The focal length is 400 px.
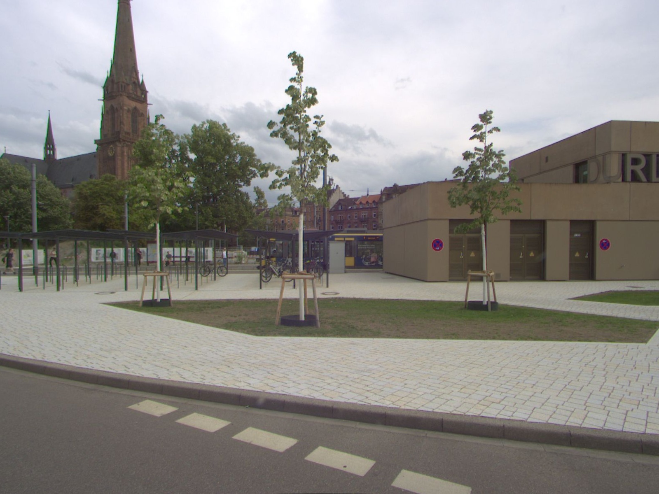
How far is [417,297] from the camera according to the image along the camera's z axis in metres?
15.3

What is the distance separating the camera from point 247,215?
6163 centimetres

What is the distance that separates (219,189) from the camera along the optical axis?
192 feet

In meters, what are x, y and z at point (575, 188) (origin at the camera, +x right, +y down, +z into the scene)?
(11.77, -2.69, 19.67)

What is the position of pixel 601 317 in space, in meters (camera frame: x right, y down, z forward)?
(6.89, 1.73, 10.37)

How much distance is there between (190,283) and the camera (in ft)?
67.1

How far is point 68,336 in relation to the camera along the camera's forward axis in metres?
7.21

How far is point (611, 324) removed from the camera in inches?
367

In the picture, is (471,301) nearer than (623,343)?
No

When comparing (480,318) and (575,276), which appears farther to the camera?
(575,276)

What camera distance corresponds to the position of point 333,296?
1562 centimetres

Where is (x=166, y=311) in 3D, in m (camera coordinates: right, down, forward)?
(-4.62, 1.76, 11.27)

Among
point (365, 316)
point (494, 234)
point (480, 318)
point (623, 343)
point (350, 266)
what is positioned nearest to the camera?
point (623, 343)

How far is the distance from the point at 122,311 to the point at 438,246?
13.5m

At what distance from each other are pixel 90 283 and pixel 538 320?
19.9 m

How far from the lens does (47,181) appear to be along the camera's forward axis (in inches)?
2807

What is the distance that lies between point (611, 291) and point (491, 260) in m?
4.73

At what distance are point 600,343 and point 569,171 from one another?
18.7 meters

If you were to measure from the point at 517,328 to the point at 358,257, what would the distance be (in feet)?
74.8

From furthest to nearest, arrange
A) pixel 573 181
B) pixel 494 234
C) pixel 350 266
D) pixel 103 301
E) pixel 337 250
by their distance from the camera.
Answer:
1. pixel 350 266
2. pixel 337 250
3. pixel 573 181
4. pixel 494 234
5. pixel 103 301

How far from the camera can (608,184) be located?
65.9ft

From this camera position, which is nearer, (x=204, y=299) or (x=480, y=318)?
(x=480, y=318)

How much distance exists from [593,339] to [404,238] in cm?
1526
